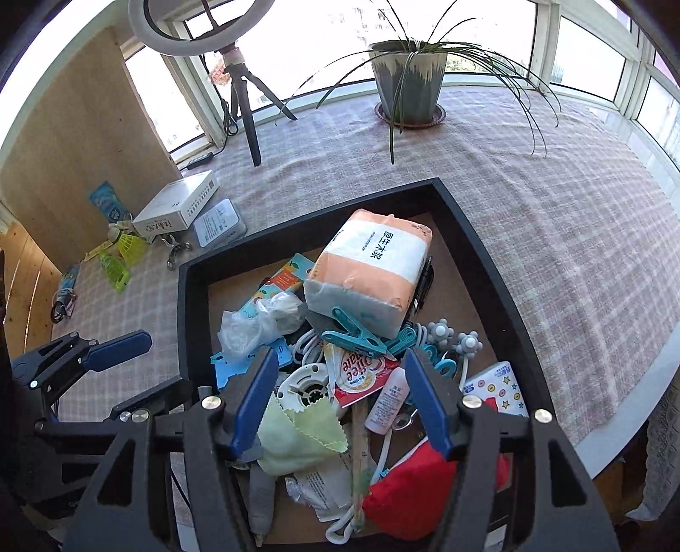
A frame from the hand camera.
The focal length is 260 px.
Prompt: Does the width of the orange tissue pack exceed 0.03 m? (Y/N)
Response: Y

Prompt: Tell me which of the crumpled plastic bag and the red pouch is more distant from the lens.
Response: The crumpled plastic bag

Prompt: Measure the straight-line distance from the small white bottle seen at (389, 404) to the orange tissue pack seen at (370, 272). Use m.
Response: 0.101 m

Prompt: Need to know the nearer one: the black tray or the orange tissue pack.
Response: The orange tissue pack

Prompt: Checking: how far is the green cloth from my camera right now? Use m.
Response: 0.165 m

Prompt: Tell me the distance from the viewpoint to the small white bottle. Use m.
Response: 0.180 m

